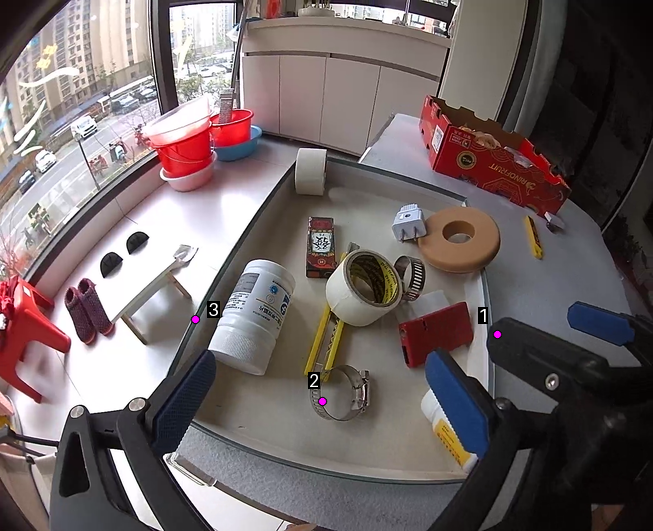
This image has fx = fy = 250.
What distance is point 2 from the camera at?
5.9 inches
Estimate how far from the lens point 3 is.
5.6 inches
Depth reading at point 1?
3.1 inches
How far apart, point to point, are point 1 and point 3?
6.3 inches
